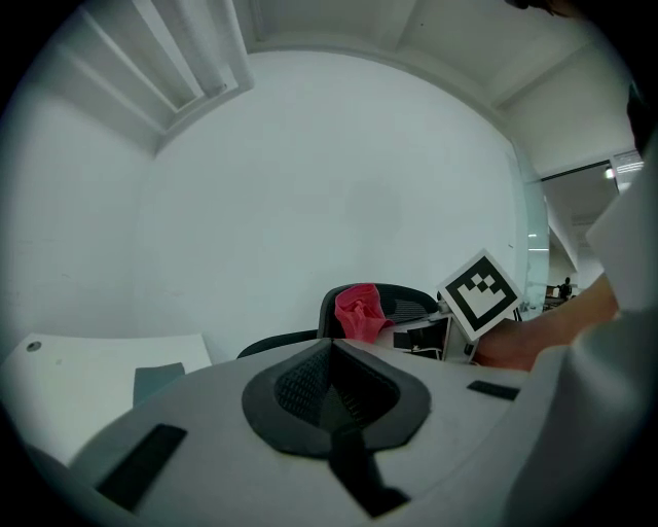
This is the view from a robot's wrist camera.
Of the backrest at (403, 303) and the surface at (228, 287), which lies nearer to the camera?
The backrest at (403, 303).
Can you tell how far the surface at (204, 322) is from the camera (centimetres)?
54.0cm.
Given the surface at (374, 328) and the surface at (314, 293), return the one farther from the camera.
The surface at (314, 293).
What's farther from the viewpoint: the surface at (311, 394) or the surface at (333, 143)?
The surface at (333, 143).
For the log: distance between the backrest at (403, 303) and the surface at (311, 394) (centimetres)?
29.9cm.
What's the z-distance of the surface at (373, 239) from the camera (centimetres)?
61.9cm.
